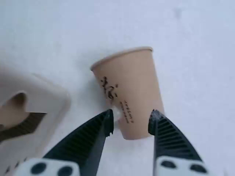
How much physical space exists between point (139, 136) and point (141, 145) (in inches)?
2.15

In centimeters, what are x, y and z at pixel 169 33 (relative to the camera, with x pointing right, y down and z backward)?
(6.9, -7.8, -23.6)

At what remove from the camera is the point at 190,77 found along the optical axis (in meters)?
0.232

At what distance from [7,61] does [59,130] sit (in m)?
0.114

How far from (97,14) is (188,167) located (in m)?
0.220

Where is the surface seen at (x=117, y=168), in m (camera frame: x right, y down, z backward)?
(-0.004, 0.103, -0.213)

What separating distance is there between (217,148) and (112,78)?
0.177m

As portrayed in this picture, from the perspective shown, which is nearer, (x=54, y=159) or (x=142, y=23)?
(x=54, y=159)

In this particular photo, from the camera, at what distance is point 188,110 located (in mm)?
227

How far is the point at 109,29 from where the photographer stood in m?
0.232

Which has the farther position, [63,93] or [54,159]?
[63,93]

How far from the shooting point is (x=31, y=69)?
0.720 ft

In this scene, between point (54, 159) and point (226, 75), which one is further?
point (226, 75)

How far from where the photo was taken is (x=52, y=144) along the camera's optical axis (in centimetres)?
21.3

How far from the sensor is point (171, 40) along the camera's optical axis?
0.236m

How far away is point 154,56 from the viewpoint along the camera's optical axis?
0.232 meters

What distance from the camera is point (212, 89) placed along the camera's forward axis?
23.2 centimetres

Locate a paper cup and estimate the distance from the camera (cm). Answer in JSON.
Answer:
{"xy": [124, 81], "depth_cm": 15.8}
